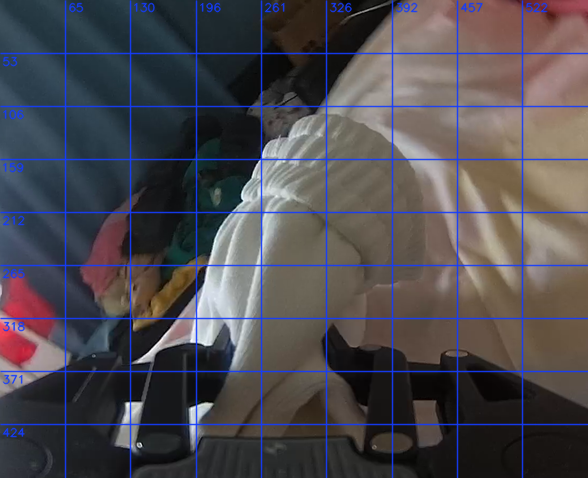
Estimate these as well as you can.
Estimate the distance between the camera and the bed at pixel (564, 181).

25.5 cm, roughly.

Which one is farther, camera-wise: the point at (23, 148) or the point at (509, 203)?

That's the point at (23, 148).

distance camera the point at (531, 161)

It's roughly 29.1 cm from the lens.

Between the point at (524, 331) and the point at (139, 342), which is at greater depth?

The point at (139, 342), I'd say.

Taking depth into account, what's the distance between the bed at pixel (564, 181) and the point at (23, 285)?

Around 139.0 cm.

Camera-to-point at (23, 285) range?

Close to 108.5 cm.

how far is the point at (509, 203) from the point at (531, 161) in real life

4.6 cm

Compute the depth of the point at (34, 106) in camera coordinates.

119.1 cm or so.

